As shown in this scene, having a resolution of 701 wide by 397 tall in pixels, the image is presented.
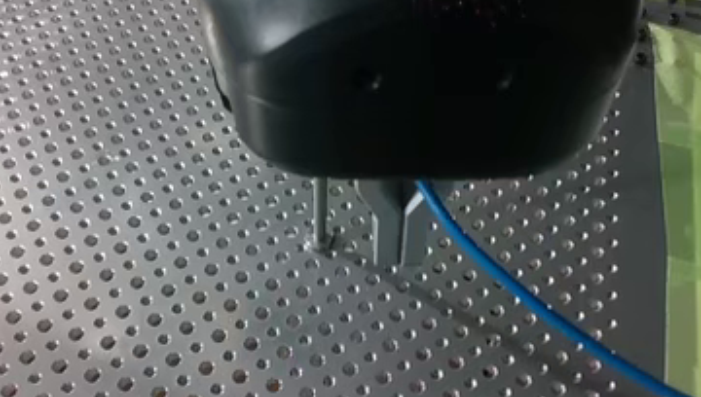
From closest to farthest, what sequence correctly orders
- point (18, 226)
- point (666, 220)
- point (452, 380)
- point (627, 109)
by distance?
point (452, 380) < point (18, 226) < point (666, 220) < point (627, 109)

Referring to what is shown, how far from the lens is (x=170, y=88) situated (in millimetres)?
454

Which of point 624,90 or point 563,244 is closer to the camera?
point 563,244

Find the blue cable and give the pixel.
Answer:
(559,325)

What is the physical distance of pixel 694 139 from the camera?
1.481 ft

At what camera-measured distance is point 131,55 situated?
1.544 ft

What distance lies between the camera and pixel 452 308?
14.43 inches

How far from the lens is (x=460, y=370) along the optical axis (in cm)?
34.4

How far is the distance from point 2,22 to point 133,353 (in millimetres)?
311

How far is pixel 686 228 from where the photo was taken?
1.336ft

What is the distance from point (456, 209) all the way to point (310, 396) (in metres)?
0.16

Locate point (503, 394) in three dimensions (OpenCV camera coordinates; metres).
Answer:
(0.089, 0.114, 0.341)

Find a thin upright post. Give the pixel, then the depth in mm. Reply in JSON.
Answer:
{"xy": [320, 213], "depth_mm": 358}

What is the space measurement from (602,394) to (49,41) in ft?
1.54

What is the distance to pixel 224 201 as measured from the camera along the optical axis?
15.92 inches

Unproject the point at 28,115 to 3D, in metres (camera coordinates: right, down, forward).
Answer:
(-0.232, -0.059, 0.433)

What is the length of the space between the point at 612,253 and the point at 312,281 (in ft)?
0.66

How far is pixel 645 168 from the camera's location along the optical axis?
1.426 ft

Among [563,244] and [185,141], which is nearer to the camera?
[563,244]
